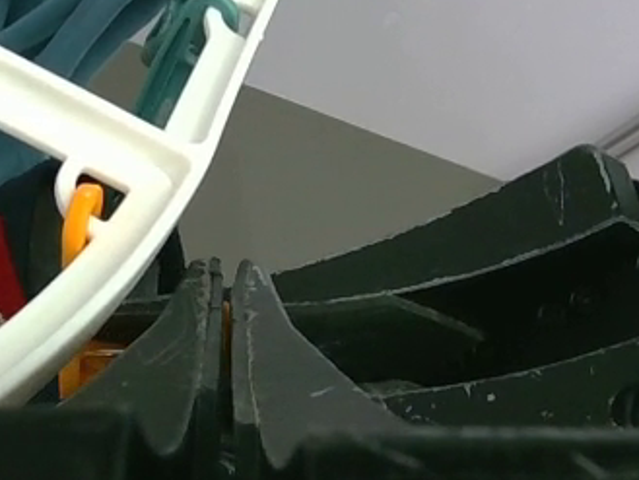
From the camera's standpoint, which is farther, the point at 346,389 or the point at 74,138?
the point at 74,138

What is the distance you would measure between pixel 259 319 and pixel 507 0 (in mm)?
830

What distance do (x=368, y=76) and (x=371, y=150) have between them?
0.107 metres

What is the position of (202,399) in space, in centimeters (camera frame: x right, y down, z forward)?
(-1.3, 1.7, 8.3)

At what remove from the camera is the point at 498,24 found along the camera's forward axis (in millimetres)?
890

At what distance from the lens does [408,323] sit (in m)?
0.153

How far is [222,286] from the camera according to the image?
0.431 feet

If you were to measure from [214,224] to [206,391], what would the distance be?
2.282ft

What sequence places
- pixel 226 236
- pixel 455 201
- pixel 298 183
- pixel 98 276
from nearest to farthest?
pixel 98 276
pixel 226 236
pixel 298 183
pixel 455 201

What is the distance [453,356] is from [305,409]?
78 mm

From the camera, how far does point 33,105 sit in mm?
129

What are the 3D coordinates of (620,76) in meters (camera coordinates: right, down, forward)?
(0.379, -0.208, 0.999)

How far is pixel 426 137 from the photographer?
1.064 metres

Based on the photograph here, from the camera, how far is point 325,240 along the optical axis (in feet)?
2.835

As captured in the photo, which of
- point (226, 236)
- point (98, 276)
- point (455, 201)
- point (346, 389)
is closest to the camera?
point (346, 389)

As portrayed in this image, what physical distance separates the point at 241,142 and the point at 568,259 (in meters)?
0.737

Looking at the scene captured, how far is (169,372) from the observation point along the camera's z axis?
3.57 inches

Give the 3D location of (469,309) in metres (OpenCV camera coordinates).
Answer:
(0.028, 0.013, 0.153)

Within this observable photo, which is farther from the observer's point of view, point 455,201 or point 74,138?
point 455,201

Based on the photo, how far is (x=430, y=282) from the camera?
150 mm

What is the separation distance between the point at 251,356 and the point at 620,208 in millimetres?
79

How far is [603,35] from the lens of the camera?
929mm

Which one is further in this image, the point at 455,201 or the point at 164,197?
the point at 455,201
